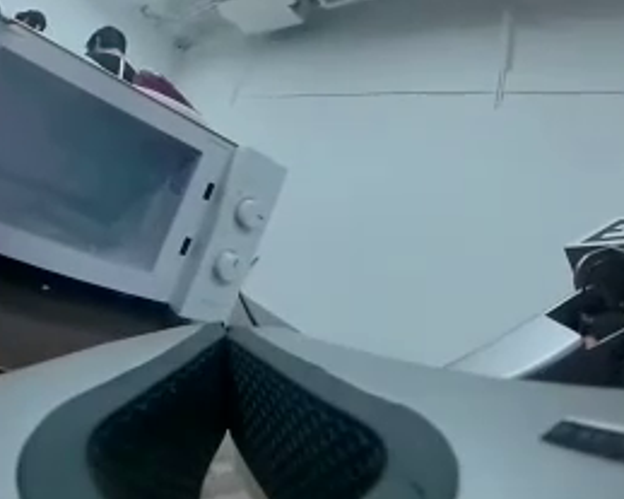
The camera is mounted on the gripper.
- Find the distance between point (434, 153) and the camera. Report lengths in metres.
- about 2.15 m
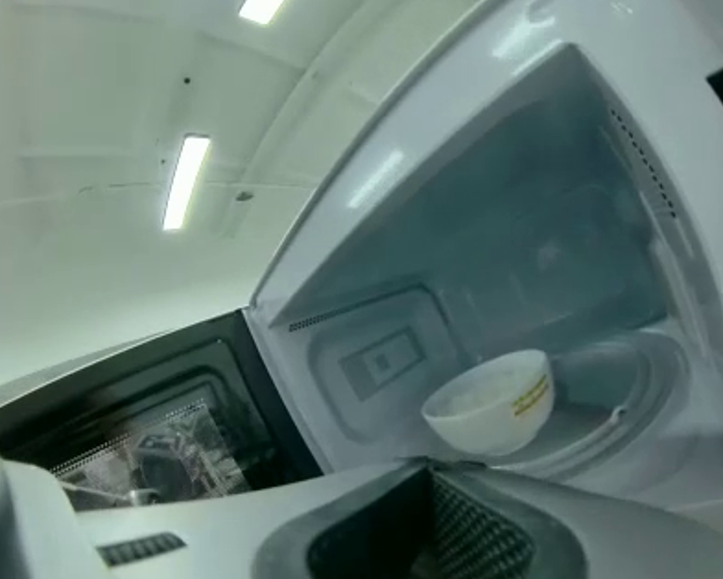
- Find the distance between point (399, 329) and the camera. Report lengths in metres.
- about 0.39 m
